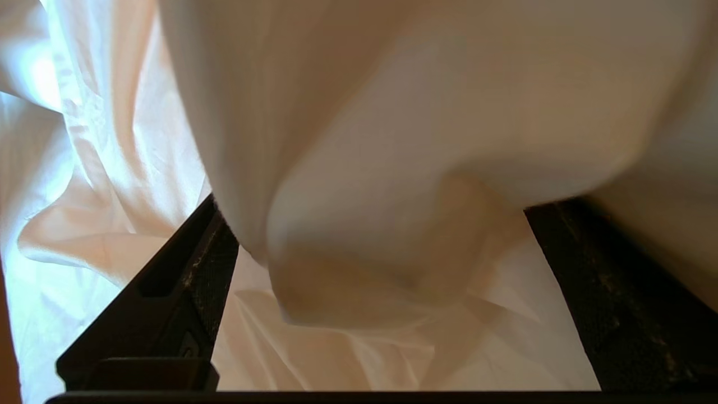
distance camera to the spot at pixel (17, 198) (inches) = 20.4
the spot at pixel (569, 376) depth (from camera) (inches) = 9.6
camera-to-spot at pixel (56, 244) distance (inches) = 9.1
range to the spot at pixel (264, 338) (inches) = 7.7
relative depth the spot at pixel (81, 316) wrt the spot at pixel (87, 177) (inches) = 5.7
